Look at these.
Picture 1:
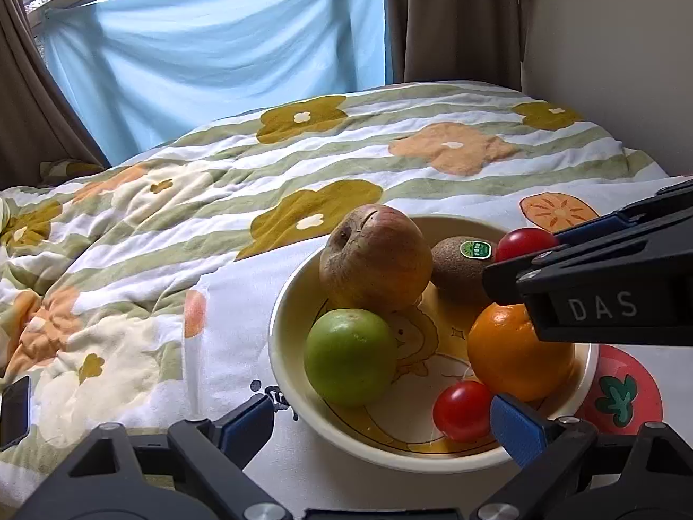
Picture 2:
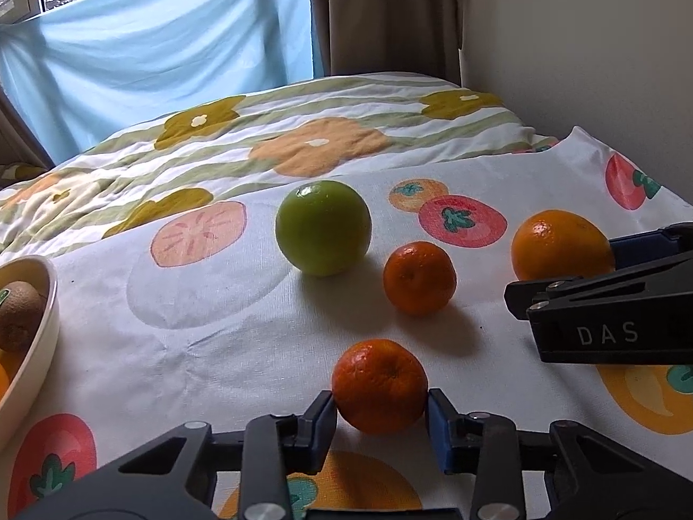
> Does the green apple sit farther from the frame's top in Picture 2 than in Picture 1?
No.
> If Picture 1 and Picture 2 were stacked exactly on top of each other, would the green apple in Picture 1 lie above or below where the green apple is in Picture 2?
Below.
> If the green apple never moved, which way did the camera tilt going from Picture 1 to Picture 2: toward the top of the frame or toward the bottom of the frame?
Toward the bottom of the frame.
